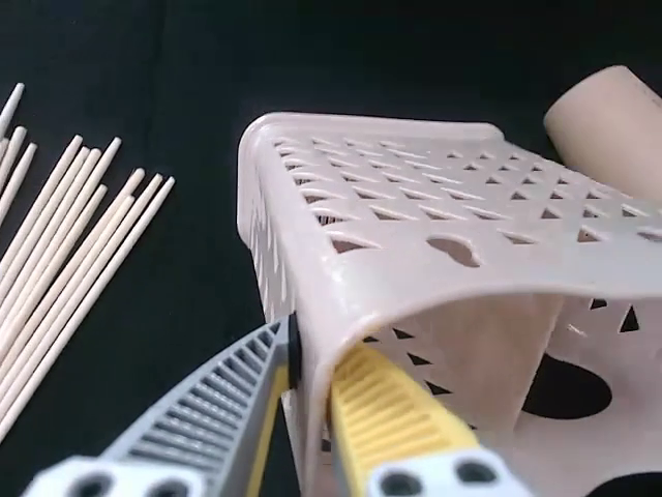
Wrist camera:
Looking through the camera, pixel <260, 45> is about 309 mm away.
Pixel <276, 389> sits 109 mm from the camera.
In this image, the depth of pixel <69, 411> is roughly 258 mm.
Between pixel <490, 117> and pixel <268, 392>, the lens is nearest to pixel <268, 392>.
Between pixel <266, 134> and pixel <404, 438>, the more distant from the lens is pixel <266, 134>.
